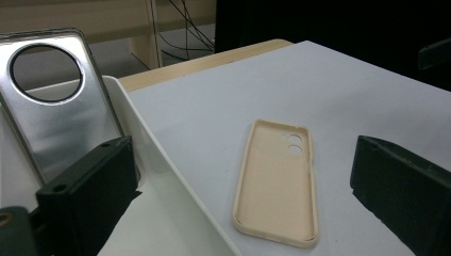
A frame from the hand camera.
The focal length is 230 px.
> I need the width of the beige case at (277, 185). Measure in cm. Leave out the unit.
8
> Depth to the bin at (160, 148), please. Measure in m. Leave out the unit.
0.16
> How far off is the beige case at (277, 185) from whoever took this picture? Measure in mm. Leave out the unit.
260
